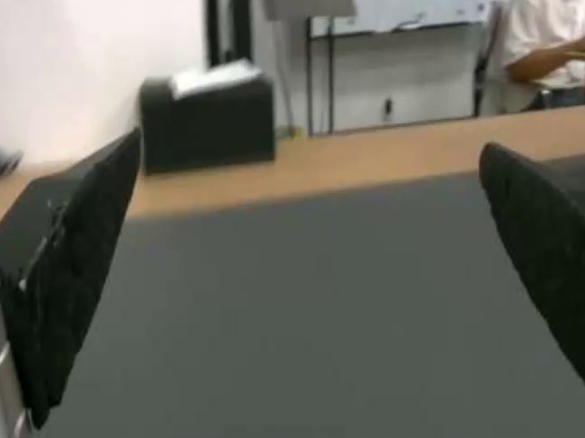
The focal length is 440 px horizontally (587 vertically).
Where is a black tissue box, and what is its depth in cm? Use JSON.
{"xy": [219, 127], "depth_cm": 64.0}
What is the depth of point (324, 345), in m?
0.31
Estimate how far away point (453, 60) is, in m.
3.29
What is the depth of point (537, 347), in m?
0.30
